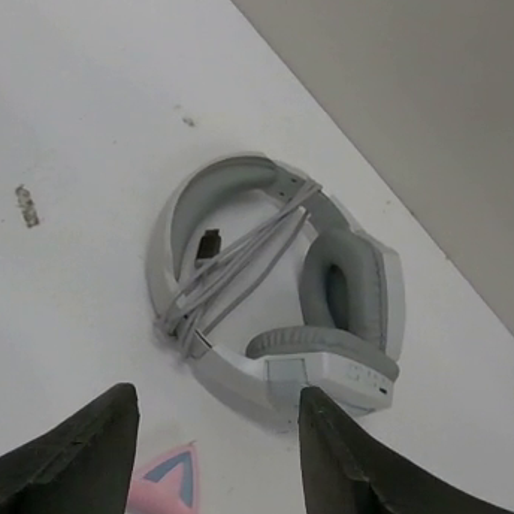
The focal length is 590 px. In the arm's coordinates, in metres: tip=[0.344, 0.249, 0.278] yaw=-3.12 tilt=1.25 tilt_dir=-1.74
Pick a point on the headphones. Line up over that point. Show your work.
Headphones: at (347, 348)
Where the gripper would land: (23, 468)
Gap right in the image ~ 0.190 m
Gap up in the image ~ 0.083 m
Image right, in the arm's axes = (cos(yaw), sin(yaw)) = (cos(-3.12), sin(-3.12)) = (-1.000, -0.022)
Image up, in the arm's axes = (-sin(yaw), cos(yaw)) = (0.022, -1.000)
Move = gap right * image right + gap up * image up = 0.190 * (-1.000, -0.022) + 0.083 * (0.022, -1.000) = (-0.188, -0.087) m
New position = tip + move = (0.344, 0.249) + (-0.188, -0.087) = (0.156, 0.162) m
Distance to move = sqrt((-0.188)**2 + (-0.087)**2) = 0.207 m
Already lined up (within 0.02 m)? 0.207 >= 0.02, so no
